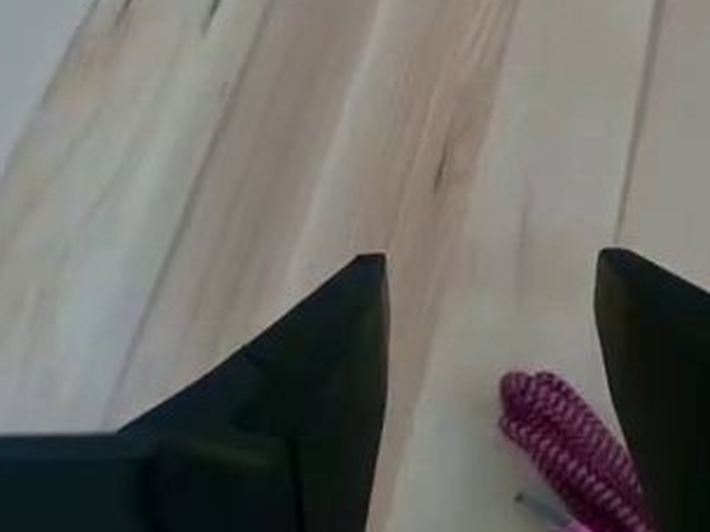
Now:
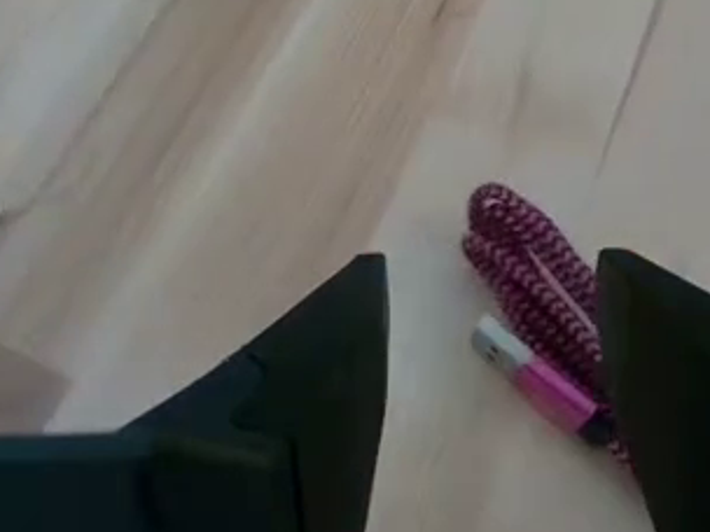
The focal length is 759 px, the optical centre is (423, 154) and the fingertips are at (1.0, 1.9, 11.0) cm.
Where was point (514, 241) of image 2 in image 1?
[549, 427]
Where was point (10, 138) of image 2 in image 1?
[65, 374]
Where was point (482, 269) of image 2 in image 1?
[520, 447]
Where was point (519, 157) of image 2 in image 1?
[531, 323]
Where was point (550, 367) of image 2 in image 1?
[589, 528]
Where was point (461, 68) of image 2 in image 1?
[465, 238]
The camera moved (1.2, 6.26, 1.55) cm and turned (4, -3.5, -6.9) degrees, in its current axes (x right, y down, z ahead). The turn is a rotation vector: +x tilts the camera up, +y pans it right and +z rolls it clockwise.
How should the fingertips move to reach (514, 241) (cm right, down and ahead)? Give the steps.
Match in image 1: (549, 427)
Lens distortion: small
Without the rotation = (549, 427) rotated by (-4, 3.5, 6.9) degrees = (563, 509)
Parallax in y = 509 - 241 = 268 px
Pixels from centre = 509 - 154 = 355 px
Depth = (focal length · move down - pixels from centre · move ahead) / parallax = (759 · 6.26 - 355 · 1.55) / 268 = (4751.34 - 550.25) / 268 = 4201.09 / 268 = 15.7 cm
Right of the camera = (x - centre x) · depth / focal length = (514 - 423) · 15.7 / 759 = 1.9 cm
Down from the camera = (y - centre y) · depth / focal length = (241 - 154) · 15.7 / 759 = 1.8 cm
From the fingertips = (right, down, depth) - fingertips = (1.9, 1.8, 15.7) - (1.0, 1.9, 11.0) = (0.9, -0.1, 4.7) cm
If I closed now, would that point be between the fingertips? no
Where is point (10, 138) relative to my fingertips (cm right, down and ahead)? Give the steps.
Match in image 1: (65, 374)
Lens distortion: small
Without the rotation = (65, 374) rotated by (-4, 3.5, 6.9) degrees = (87, 384)
Parallax in y = 384 - 138 = 246 px
Pixels from centre = 384 - 154 = 230 px
Depth = (focal length · move down - pixels from centre · move ahead) / parallax = (759 · 6.26 - 230 · 1.55) / 246 = (4751.34 - 356.5) / 246 = 4394.84 / 246 = 17.9 cm
Right of the camera = (x - centre x) · depth / focal length = (10 - 423) · 17.9 / 759 = -9.7 cm
Down from the camera = (y - centre y) · depth / focal length = (138 - 154) · 17.9 / 759 = -0.4 cm
From the fingertips = (right, down, depth) - fingertips = (-9.7, -0.4, 17.9) - (1.0, 1.9, 11.0) = (-10.7, -2.3, 6.9) cm
If I closed now, would that point be between the fingertips? no
